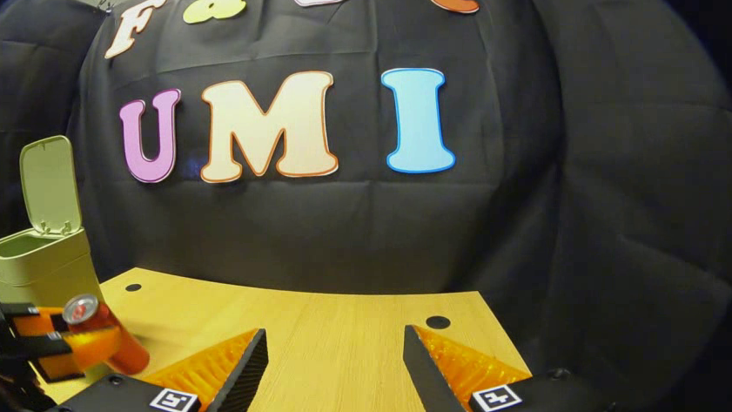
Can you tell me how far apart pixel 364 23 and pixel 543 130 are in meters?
0.627

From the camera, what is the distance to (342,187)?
704 mm

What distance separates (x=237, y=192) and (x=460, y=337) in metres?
0.700

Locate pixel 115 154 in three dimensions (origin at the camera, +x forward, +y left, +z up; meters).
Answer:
(0.641, 0.854, 0.207)

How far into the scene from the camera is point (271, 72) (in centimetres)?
65.4

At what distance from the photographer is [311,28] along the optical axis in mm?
640

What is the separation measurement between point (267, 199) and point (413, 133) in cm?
43.3

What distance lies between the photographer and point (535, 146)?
0.676 m

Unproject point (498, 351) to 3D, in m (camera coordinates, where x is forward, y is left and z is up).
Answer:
(0.457, -0.288, -0.341)

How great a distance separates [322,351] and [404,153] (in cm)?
55.7

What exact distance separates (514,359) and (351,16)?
3.491 ft

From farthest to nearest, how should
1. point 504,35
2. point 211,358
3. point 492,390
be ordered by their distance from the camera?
point 504,35 → point 211,358 → point 492,390

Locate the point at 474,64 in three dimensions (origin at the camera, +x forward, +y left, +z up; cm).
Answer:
(65.1, -32.3, 45.5)

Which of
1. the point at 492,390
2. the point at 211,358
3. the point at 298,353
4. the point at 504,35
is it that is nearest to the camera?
the point at 492,390

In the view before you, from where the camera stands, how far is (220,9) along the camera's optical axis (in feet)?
1.944

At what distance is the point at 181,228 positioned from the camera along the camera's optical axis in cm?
70.6

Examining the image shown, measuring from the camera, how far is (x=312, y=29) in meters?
0.640

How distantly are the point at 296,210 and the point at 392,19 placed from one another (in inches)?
27.45

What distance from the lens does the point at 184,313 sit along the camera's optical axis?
0.536 m

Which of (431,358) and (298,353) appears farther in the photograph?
(298,353)

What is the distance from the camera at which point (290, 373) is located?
0.407 metres

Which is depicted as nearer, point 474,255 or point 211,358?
point 211,358
